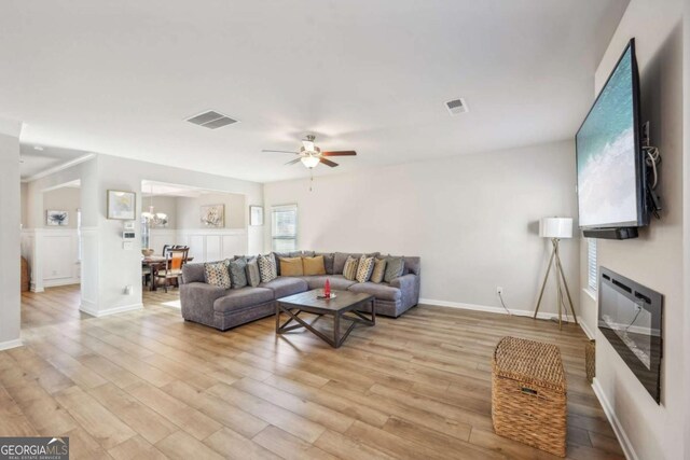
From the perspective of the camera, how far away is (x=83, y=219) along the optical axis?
5.02 metres

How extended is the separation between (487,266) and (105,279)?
621cm

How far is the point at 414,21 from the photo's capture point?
1.80 metres

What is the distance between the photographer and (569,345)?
338cm

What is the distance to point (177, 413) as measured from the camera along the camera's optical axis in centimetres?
218

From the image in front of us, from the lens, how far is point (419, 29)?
1.87 meters

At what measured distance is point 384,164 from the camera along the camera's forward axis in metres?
5.61

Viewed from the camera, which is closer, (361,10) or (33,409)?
(361,10)

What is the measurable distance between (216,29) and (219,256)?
26.3ft

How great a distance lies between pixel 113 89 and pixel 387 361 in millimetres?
3633

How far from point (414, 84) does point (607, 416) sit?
2930 mm

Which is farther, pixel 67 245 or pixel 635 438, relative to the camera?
pixel 67 245

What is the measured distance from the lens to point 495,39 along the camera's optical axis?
1.97 m

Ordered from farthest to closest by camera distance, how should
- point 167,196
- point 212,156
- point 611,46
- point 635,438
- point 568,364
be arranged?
point 167,196, point 212,156, point 568,364, point 611,46, point 635,438

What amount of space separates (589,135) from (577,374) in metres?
2.13

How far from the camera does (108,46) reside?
2.02 meters

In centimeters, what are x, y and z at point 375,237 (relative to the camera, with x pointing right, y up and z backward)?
(62, -15, -592)

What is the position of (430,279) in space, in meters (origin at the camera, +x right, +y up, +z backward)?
(1.55, -0.90, -5.30)

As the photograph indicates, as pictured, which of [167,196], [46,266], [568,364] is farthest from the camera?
[167,196]

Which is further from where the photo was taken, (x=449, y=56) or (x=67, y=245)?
(x=67, y=245)

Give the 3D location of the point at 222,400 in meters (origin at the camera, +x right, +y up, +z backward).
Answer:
(-0.97, -1.36, -2.34)

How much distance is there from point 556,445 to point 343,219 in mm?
5016

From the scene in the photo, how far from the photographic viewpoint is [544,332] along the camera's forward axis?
3799 mm
